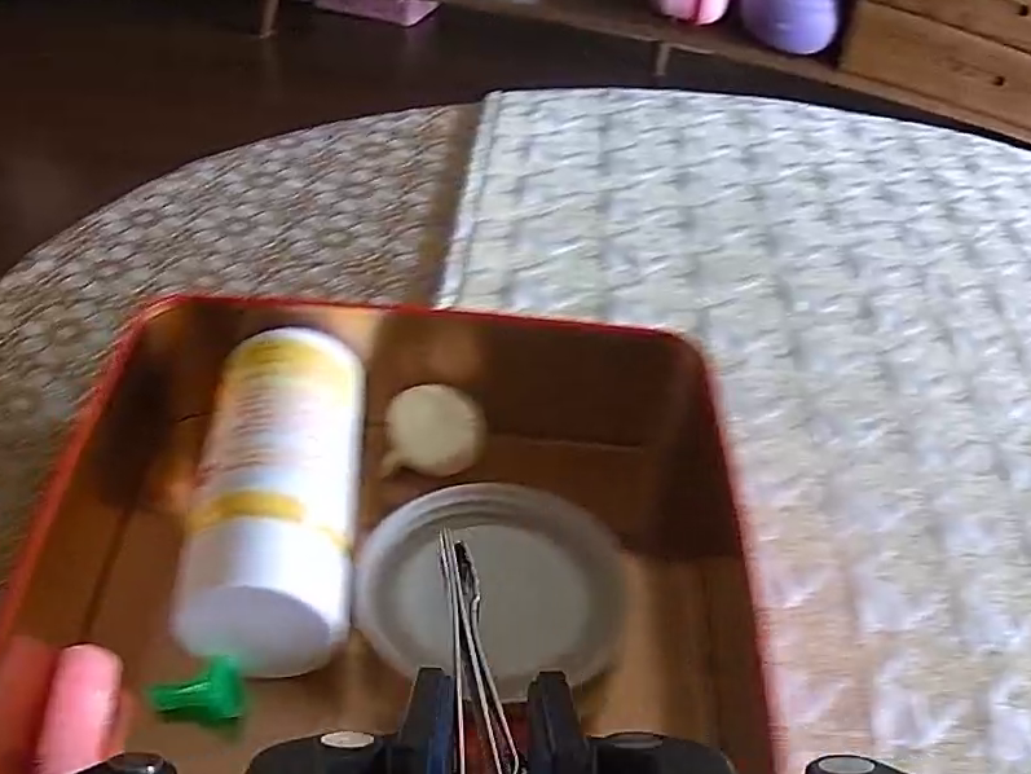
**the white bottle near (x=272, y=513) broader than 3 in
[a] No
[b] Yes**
[a]

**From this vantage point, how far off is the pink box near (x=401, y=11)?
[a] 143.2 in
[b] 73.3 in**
[b]

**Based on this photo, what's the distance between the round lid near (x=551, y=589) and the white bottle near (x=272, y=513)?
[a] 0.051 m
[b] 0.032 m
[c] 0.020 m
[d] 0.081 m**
[d]

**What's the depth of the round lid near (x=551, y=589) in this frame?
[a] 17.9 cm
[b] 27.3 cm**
[b]

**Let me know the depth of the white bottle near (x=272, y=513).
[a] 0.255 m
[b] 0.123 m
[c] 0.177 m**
[a]

